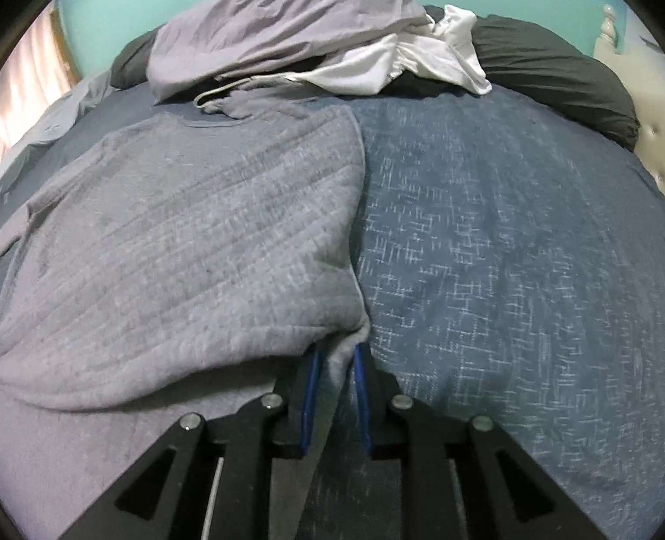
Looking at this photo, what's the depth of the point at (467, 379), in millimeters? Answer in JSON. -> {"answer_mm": 124}
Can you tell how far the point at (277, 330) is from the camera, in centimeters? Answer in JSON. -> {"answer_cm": 11.5}
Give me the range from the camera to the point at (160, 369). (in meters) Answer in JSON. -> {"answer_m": 0.109}
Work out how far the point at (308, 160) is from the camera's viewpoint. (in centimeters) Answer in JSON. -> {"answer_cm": 18.7}
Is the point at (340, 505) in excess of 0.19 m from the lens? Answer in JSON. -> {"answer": false}
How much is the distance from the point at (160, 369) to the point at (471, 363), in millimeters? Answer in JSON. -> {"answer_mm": 169}
